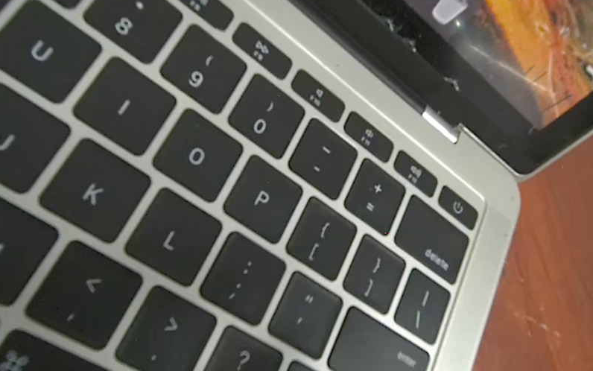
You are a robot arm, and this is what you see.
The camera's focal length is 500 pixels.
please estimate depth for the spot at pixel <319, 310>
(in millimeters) roughly 139 mm
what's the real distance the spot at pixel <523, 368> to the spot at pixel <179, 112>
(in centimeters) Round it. roughly 14 cm
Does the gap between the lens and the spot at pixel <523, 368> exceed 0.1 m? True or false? true
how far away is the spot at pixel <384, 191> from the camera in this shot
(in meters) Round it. roughly 0.15 m
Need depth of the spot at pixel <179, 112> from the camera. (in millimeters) roughly 132 mm
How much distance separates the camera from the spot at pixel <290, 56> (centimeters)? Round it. roughly 15 cm
